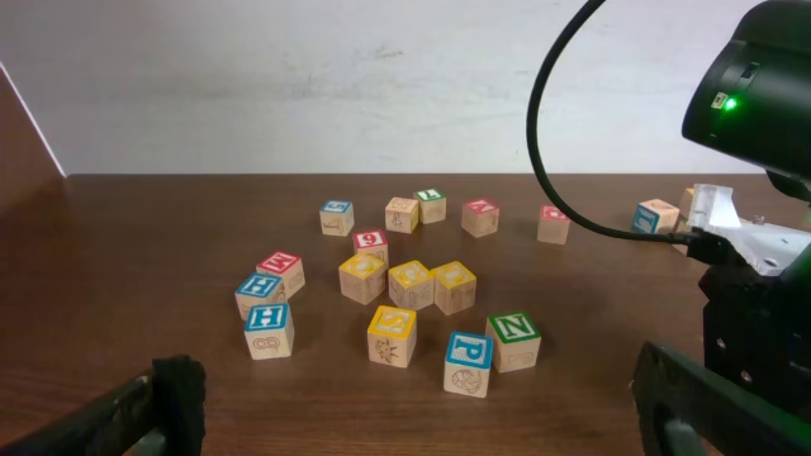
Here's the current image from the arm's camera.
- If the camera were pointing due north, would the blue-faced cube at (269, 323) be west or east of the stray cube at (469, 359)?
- west
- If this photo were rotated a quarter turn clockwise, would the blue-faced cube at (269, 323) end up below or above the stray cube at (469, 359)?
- above
